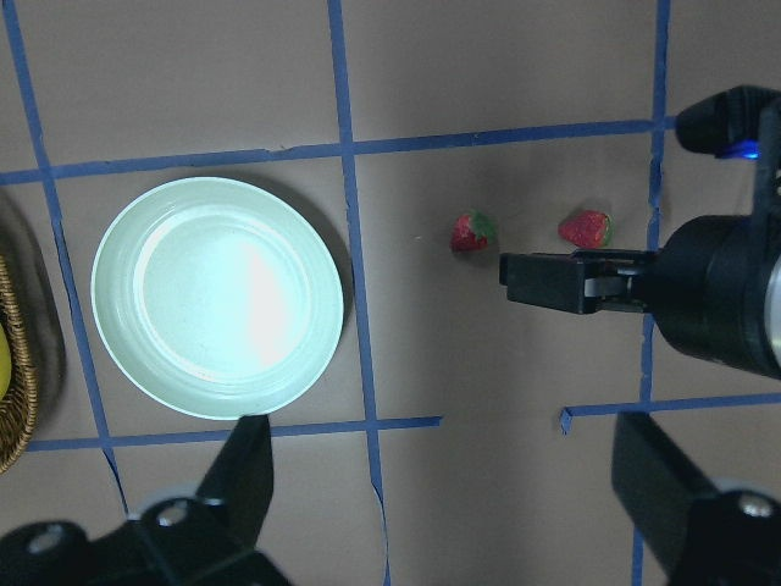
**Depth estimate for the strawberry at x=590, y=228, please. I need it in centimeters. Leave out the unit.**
42.9

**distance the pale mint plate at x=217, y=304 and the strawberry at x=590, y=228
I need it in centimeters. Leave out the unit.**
29.9

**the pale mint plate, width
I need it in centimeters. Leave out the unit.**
19.6

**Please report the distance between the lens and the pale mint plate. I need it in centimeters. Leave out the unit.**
46.5

